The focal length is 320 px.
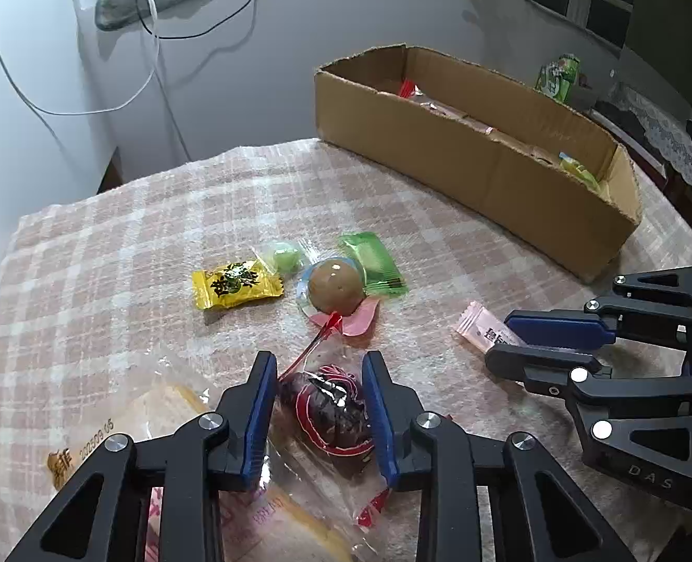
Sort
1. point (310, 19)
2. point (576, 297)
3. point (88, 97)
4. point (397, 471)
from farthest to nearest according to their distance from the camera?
point (310, 19) > point (88, 97) > point (576, 297) > point (397, 471)

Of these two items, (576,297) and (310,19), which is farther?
(310,19)

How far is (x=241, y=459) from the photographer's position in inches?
2.63

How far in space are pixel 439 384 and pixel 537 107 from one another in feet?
0.96

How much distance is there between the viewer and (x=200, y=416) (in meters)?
0.07

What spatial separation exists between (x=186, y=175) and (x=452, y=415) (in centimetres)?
23.6

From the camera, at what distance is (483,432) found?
0.412 ft

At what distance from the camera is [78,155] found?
1.123ft

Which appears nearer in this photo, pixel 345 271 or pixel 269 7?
pixel 345 271

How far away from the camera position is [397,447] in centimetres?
7.3

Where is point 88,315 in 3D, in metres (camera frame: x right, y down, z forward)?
(-0.152, 0.021, 0.144)

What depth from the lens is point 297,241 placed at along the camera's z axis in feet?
0.60

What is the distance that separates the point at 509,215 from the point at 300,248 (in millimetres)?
137

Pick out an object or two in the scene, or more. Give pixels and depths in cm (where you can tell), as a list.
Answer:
- dark snack [331, 411]: 11.4 cm
- brown ball snack [336, 286]: 15.2 cm
- yellow candy [235, 284]: 15.5 cm
- green packet [373, 263]: 16.9 cm
- box [482, 177]: 18.3 cm
- bagged bread slice [274, 531]

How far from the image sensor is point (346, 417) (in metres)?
0.11

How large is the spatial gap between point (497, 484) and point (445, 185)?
189mm

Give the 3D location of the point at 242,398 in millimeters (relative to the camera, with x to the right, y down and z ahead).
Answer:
(-31, 36, 88)

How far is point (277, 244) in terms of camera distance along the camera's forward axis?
0.596 ft
